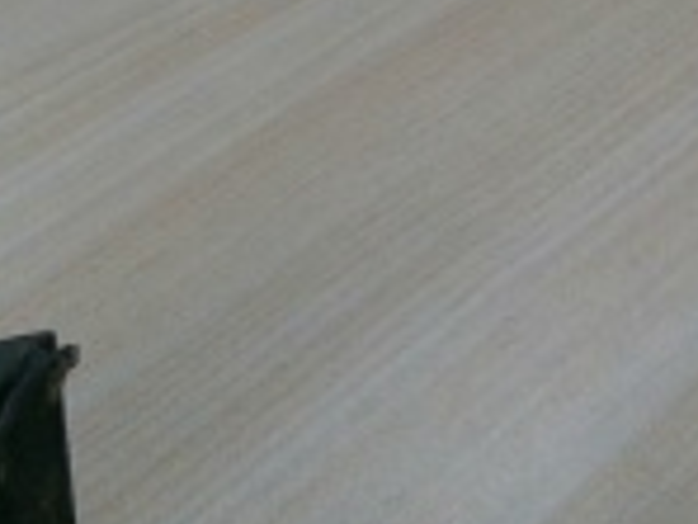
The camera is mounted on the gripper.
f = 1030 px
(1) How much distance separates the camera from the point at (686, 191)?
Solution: Roughly 167 mm
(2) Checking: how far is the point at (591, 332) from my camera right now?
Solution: Roughly 151 mm
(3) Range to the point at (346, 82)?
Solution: Roughly 184 mm
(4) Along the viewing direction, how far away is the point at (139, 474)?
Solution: Roughly 139 mm
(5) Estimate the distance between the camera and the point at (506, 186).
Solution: Roughly 169 mm
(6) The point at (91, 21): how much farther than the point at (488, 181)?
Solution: Roughly 27 mm
